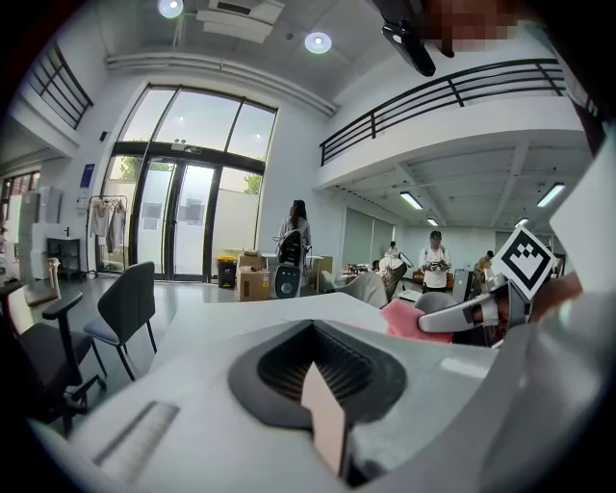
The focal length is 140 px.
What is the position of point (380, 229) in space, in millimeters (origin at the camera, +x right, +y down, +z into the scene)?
(2437, -680, 4717)

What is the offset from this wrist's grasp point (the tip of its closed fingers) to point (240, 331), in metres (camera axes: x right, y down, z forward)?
(-0.189, 0.161, 0.219)

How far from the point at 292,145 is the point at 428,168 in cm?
273.4

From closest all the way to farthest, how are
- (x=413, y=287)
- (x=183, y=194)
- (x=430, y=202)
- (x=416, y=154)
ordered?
(x=416, y=154)
(x=183, y=194)
(x=430, y=202)
(x=413, y=287)

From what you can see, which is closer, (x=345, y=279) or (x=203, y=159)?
(x=203, y=159)

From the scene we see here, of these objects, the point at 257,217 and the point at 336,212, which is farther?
the point at 336,212

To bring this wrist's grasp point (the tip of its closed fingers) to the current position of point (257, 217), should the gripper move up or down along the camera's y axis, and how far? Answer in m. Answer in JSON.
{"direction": "up", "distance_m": 0.696}

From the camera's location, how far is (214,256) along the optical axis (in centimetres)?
247.4

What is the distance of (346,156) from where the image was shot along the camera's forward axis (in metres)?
2.329

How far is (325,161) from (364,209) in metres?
1.857

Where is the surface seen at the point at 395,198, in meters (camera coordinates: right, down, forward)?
(2.308, -1.372, 3.516)

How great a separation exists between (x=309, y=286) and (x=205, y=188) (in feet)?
9.324

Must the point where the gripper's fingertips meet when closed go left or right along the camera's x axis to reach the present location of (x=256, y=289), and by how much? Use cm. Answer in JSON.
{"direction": "left", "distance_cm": 79.6}

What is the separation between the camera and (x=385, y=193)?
3.306 meters

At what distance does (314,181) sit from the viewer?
3100 millimetres

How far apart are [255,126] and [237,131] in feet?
1.427

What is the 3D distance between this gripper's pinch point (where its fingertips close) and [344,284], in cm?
386.4

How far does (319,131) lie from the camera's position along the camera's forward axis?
3067mm

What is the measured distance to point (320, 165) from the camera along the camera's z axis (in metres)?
3.196

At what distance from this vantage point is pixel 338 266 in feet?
12.337

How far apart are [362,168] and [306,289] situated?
2.437m

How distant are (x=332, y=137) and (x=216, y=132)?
8.089ft

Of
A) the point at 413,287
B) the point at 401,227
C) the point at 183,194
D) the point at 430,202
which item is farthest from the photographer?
the point at 401,227

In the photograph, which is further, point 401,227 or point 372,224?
point 401,227

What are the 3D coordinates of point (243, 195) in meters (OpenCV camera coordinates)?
(-1.311, -1.065, 2.668)

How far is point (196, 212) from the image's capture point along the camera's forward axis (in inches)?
88.50

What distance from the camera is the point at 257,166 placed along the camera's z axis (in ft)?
8.805
